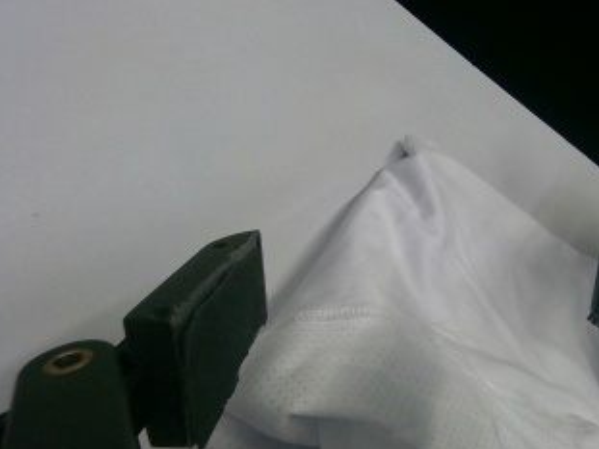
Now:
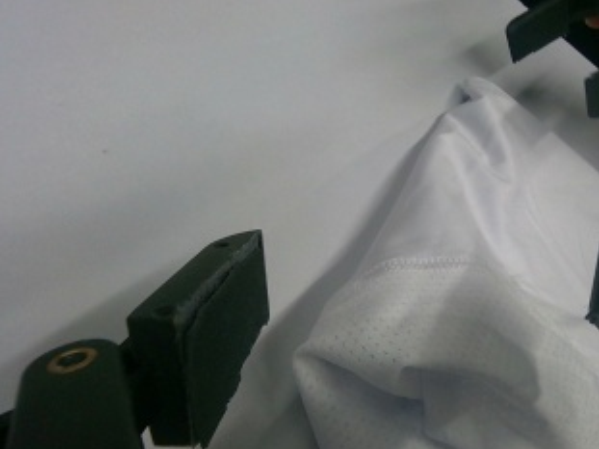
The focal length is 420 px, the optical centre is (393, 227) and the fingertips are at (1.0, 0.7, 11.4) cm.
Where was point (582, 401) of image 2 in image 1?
[473, 443]
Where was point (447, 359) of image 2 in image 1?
[331, 407]
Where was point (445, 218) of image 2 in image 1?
[357, 272]
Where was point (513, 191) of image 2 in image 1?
[440, 243]
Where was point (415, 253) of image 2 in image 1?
[321, 305]
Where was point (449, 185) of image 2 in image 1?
[370, 240]
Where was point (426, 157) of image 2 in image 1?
[355, 212]
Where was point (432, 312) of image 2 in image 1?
[325, 362]
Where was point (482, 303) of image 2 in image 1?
[376, 352]
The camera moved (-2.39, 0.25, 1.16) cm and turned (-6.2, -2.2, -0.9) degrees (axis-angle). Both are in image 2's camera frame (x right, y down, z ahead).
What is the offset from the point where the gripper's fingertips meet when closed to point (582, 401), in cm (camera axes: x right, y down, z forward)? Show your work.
Match in image 1: (473, 443)
Lens distortion: small
Without the rotation = (473, 443) rotated by (6.2, 2.2, 0.9) degrees = (483, 391)
Parallax in x = 483 - 582 = -99 px
Pixels from centre = 483 - 393 = 90 px
Depth = (focal length × move right - pixels from centre × move ahead) / parallax = (420 × (-2.39) - 90 × 1.16) / (-99) = (-1003.8 - 104.4) / (-99) = -1108.2 / (-99) = 11.2 cm
Right of the camera = (x - centre x) × depth / focal length = (582 - 393) × 11.2 / 420 = 5.0 cm
Down from the camera = (y - centre y) × depth / focal length = (401 - 227) × 11.2 / 420 = 4.6 cm
From the fingertips = (right, down, depth) - fingertips = (5.0, 4.6, 11.2) - (1.0, 0.7, 11.4) = (4.0, 3.9, -0.2) cm
Would closing now pinch that exact spot? no
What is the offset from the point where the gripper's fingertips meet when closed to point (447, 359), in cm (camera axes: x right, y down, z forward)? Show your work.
Match in image 1: (331, 407)
Lens distortion: small
Without the rotation = (331, 407) rotated by (6.2, 2.2, 0.9) degrees = (347, 354)
Parallax in x = 347 - 447 = -100 px
Pixels from centre = 347 - 393 = -46 px
Depth = (focal length × move right - pixels from centre × move ahead) / parallax = (420 × (-2.39) - (-46) × 1.16) / (-100) = (-1003.8 - (-53.36)) / (-100) = -950.44 / (-100) = 9.5 cm
Right of the camera = (x - centre x) × depth / focal length = (447 - 393) × 9.5 / 420 = 1.2 cm
Down from the camera = (y - centre y) × depth / focal length = (359 - 227) × 9.5 / 420 = 3.0 cm
From the fingertips = (right, down, depth) - fingertips = (1.2, 3.0, 9.5) - (1.0, 0.7, 11.4) = (0.2, 2.3, -1.9) cm
Would closing now pinch that exact spot? maybe
